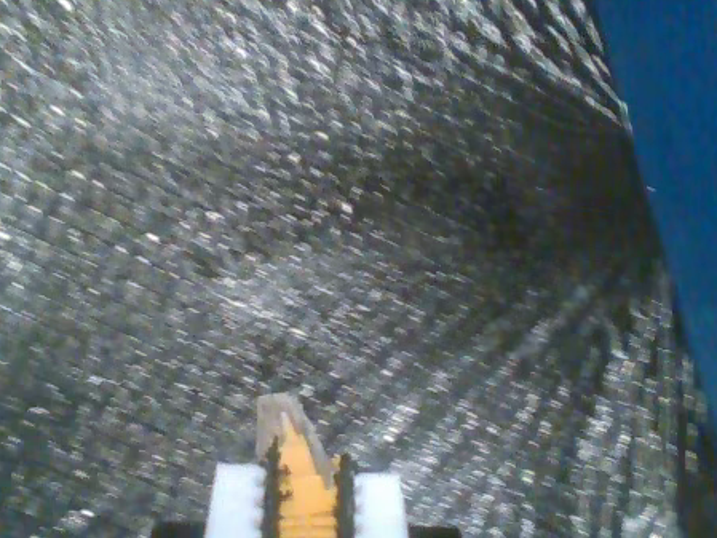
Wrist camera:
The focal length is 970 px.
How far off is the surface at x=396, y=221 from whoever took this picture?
0.372 m, roughly.
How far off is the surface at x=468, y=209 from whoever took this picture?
0.377 m, roughly.
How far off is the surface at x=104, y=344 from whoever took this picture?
0.349 m, roughly.
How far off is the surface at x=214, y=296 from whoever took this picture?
0.359 m, roughly.
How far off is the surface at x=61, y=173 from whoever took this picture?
0.349 m, roughly.
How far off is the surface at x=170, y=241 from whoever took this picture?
0.357 m, roughly.
